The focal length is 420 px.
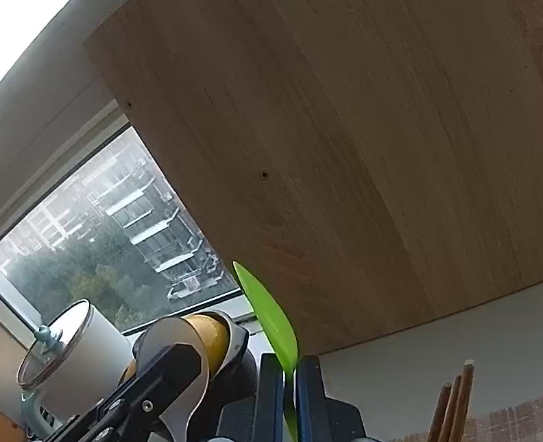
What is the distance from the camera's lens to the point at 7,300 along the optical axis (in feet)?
2.418

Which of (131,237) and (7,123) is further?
(131,237)

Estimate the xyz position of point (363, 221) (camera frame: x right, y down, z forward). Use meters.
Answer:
(0.081, 0.000, 0.367)

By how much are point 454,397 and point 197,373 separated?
11.3cm

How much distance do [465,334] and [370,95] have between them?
234 mm

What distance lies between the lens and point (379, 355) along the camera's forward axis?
0.401 m

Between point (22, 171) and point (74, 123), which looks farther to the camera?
point (22, 171)

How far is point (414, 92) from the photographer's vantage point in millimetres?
307

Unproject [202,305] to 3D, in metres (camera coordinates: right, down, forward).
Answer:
(-0.109, 0.133, 0.652)

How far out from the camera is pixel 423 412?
0.317m

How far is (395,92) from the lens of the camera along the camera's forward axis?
12.25 inches

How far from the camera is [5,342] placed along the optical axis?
721 mm

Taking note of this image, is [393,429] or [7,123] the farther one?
[7,123]

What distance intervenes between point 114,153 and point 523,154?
0.474m

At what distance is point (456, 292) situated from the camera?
0.374 metres

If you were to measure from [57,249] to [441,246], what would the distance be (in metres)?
0.595

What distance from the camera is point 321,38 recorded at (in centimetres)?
30.6

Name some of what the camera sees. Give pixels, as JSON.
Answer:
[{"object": "green spoon", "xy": [271, 313]}]
